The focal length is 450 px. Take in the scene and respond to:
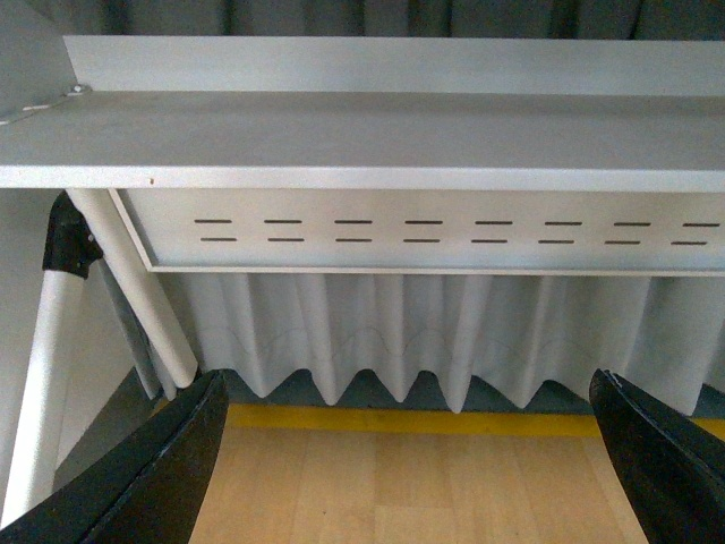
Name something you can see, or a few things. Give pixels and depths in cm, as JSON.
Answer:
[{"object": "white table leg", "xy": [137, 285], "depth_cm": 59.2}]

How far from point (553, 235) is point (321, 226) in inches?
11.28

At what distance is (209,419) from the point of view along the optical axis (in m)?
0.089

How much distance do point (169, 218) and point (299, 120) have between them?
0.208 m

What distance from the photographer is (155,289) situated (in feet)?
2.038

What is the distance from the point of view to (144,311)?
0.614 metres

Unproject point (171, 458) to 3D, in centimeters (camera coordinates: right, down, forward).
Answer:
(-3.2, 3.0, 7.6)

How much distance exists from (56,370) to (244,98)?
14.23 inches

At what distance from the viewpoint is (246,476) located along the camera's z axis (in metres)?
0.740

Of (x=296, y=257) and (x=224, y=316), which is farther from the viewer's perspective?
(x=224, y=316)

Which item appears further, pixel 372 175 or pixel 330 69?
pixel 330 69

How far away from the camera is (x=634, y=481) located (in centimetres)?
8.5

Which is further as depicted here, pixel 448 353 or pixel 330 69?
pixel 448 353

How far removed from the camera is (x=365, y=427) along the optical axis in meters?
0.833

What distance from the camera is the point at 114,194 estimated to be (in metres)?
0.493

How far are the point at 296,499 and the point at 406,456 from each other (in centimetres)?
19.7

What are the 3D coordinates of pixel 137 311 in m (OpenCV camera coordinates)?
(-0.302, 0.044, 0.606)

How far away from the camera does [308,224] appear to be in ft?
1.834
